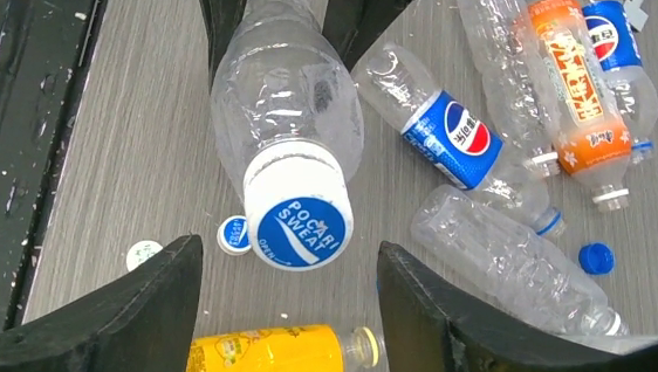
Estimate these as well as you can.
Give the depth of the point at x=365, y=100 relative to the camera.
a) 87.0in
b) 189.3in
c) 18.4in
d) 40.0in

c)

The point at x=427, y=262 or the point at x=287, y=75, farther from camera?
a) the point at x=427, y=262
b) the point at x=287, y=75

a)

Tell me the distance from the camera to the point at x=657, y=178.
a) 22.5in
b) 5.7in
c) 2.8in
d) 11.3in

a)

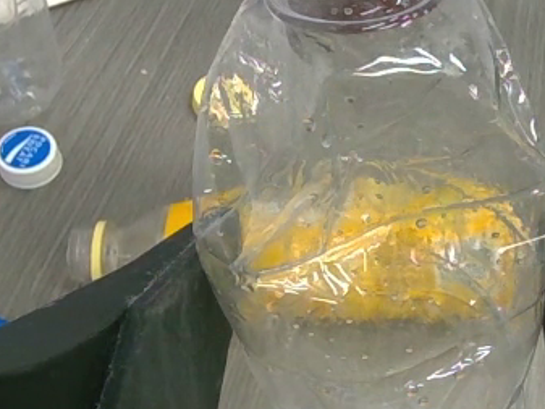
Give the depth of the point at x=190, y=2 relative to the camera.
a) 11.8in
b) 18.4in

b)

The point at x=118, y=178 or the point at x=372, y=78, farther from camera?
a) the point at x=118, y=178
b) the point at x=372, y=78

a)

Tell me the distance from the camera to the point at x=0, y=172.
a) 1.8in
b) 15.4in
c) 7.6in
d) 3.7in

b)

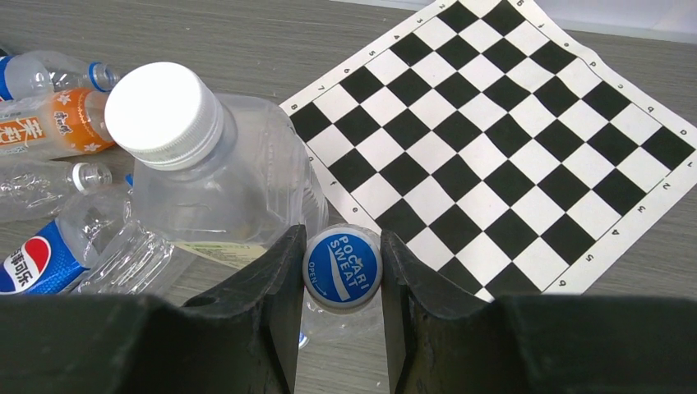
Give the depth of the point at x=668, y=159 relative to the camera.
a) 7.5in
b) 13.9in

b)

The point at x=120, y=290 or the point at x=414, y=38, farther from camera?
a) the point at x=414, y=38
b) the point at x=120, y=290

a)

Tell me the distance from the camera to the point at x=651, y=42.
a) 3.9in
b) 15.7in
c) 7.8in

b)

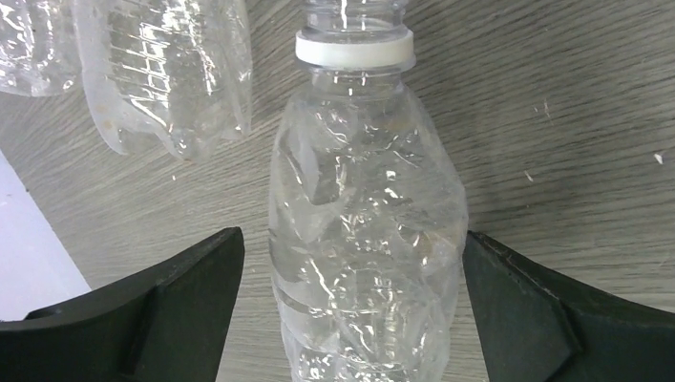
Give the depth of the point at x=352, y=275 relative to the camera.
a) 7.8in
b) 4.5in

b)

Tell me the distance from the camera to the point at x=632, y=329.
a) 3.5in
b) 1.5in
c) 2.3in

c)

